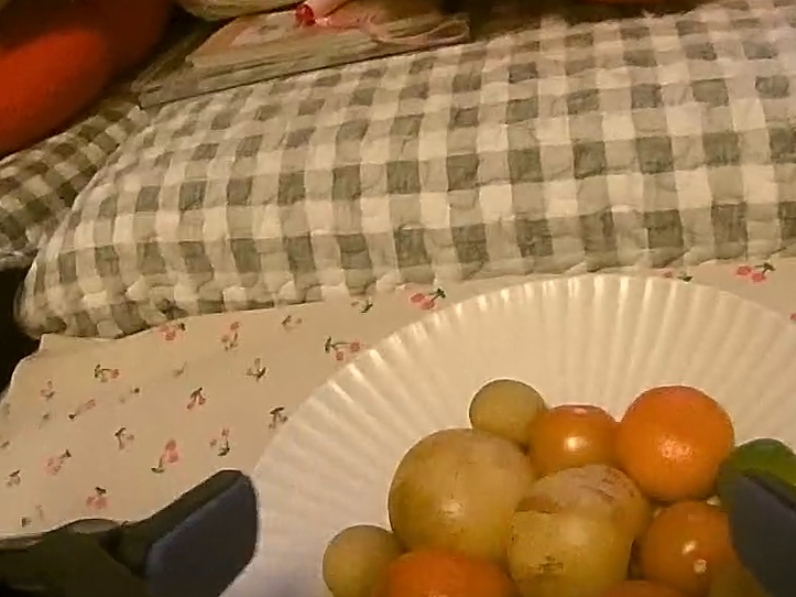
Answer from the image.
need width of the orange fruit located at (674, 437)
1. 33 mm
2. 59 mm

1

What distance separates the orange fruit located at (674, 437) from the camera?
1. 237 mm
2. 56 mm
3. 115 mm

1

Along the viewing direction, how far away is the white plate located at (588, 338)?
1. 301 mm
2. 166 mm

1

how far the orange fruit located at (674, 437) from the white plate located at (588, 338)
1. 72 mm
2. 135 mm

1

